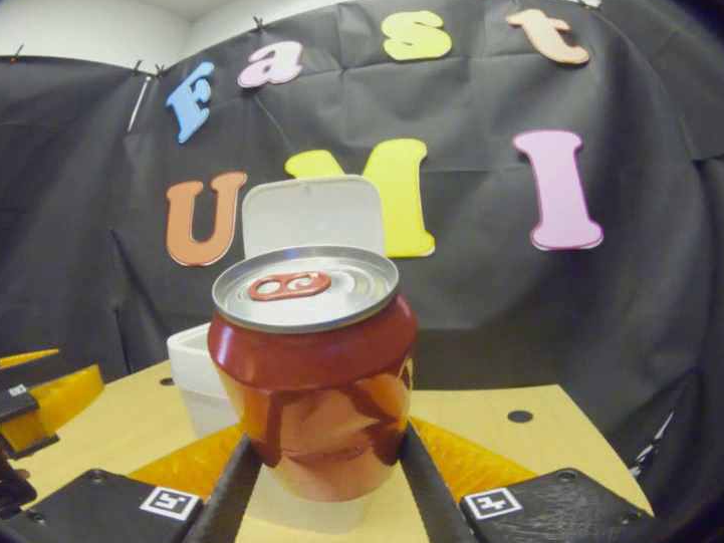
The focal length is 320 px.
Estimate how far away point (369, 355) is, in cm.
7.9
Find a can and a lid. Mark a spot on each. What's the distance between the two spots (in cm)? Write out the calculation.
Can: at (311, 336), depth ≈ 7.6 cm
Lid: at (306, 288), depth ≈ 8.8 cm
Difference across the image ≈ 1.3 cm
Depth difference = 8.8 − 7.6 = 1.2 cm
Distance = √(difference across the image² + depth difference²) = √(1.3² + 1.2²) = 1.8 cm
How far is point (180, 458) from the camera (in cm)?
9.3
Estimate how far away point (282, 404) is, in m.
0.079
